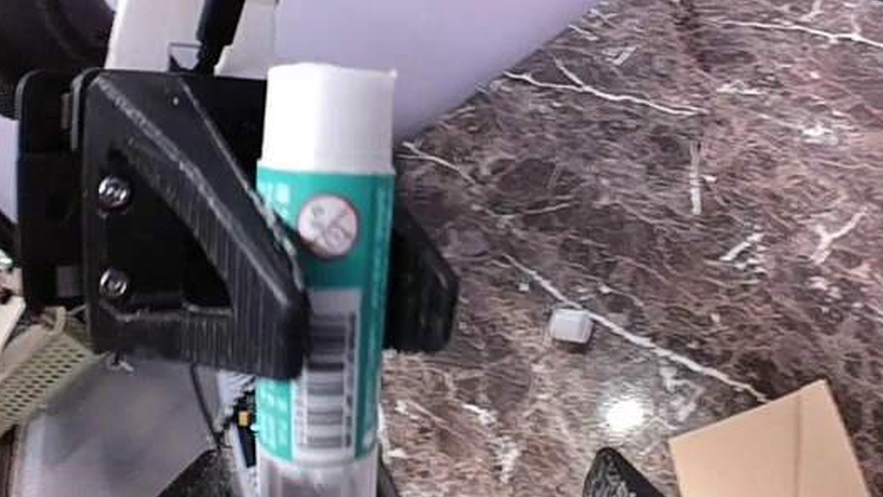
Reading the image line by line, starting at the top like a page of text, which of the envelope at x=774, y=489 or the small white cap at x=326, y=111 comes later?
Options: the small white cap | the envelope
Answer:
the envelope
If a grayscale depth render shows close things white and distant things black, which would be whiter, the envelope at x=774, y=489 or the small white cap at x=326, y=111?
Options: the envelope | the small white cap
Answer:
the small white cap
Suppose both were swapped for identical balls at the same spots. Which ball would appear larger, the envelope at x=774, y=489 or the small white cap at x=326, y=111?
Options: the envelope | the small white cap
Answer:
the small white cap
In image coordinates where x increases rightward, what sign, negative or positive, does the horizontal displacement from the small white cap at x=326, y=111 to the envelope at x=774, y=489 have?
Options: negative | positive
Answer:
positive
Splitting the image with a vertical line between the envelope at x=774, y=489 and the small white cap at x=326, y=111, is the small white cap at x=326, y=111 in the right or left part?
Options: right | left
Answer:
left
